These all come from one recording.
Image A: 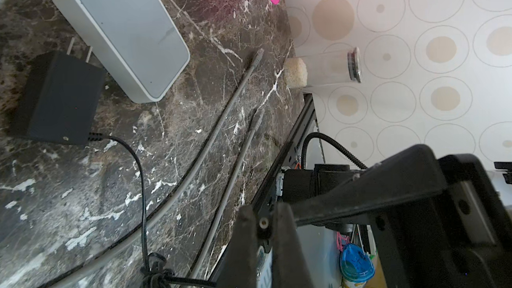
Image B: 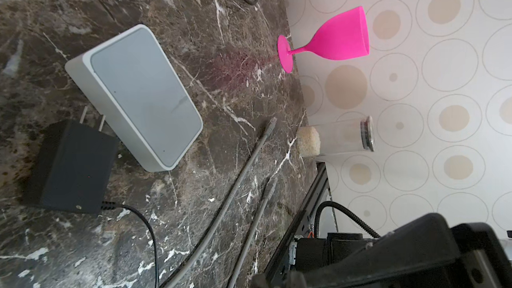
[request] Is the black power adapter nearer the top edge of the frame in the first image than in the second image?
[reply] Yes
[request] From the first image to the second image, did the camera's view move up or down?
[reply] Up
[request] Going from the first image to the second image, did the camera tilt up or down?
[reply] Up
